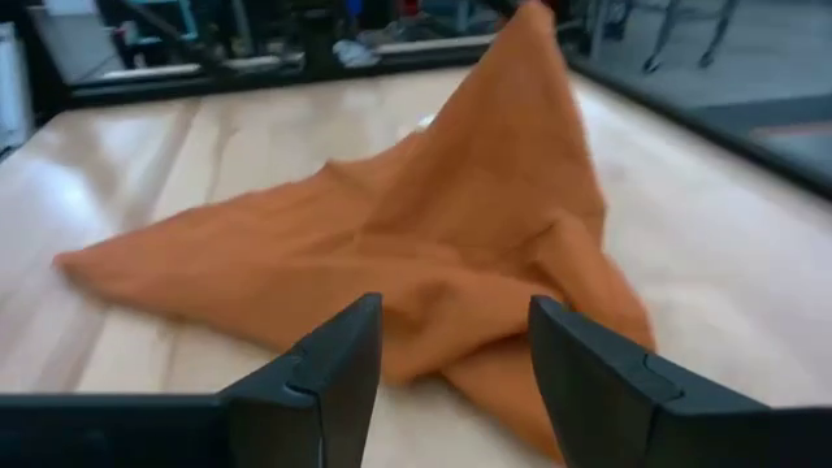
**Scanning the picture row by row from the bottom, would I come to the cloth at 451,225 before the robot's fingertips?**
No.

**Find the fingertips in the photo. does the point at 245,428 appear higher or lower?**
Lower.

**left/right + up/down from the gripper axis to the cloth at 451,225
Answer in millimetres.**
11 millimetres right, 37 millimetres down.

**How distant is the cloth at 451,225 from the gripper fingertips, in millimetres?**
175 millimetres.

